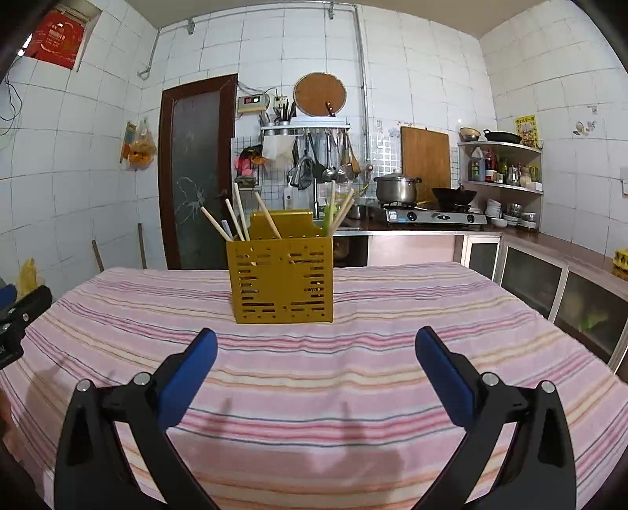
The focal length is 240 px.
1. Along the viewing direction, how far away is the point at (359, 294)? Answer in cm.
44.5 centimeters.
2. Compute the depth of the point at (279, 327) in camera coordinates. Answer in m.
0.343 meters.
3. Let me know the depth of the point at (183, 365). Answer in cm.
7.3 centimeters.
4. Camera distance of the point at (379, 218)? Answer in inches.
52.8 inches.
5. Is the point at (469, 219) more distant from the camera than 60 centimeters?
Yes.
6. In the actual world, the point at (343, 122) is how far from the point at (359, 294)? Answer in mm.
1442 millimeters.
